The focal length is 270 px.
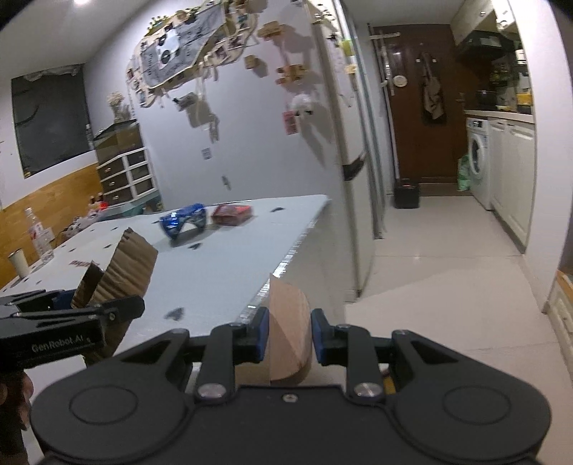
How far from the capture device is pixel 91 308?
13.0 cm

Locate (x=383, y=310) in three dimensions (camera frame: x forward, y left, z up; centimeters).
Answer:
(127.2, -46.1, -31.4)

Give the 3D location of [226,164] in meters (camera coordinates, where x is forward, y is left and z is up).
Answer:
(1.272, 0.336, 0.426)

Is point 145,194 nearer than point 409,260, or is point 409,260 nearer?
point 145,194

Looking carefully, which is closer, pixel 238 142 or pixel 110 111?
pixel 238 142

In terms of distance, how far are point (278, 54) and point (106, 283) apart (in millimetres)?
1131

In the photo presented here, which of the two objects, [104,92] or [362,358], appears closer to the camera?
[362,358]

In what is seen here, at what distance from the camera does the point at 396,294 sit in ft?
4.45

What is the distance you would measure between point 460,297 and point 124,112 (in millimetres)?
2267

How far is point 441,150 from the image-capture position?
255.1 cm

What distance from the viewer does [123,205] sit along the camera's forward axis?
130.8 cm

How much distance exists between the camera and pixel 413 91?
236.0cm

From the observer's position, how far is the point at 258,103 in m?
1.05

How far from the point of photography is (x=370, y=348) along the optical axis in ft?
0.26

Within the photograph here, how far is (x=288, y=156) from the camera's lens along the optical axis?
44.65 inches

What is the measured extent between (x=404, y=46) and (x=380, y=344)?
3309mm

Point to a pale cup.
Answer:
[18,263]

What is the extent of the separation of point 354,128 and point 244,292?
1160 mm

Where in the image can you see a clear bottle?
[39,233]
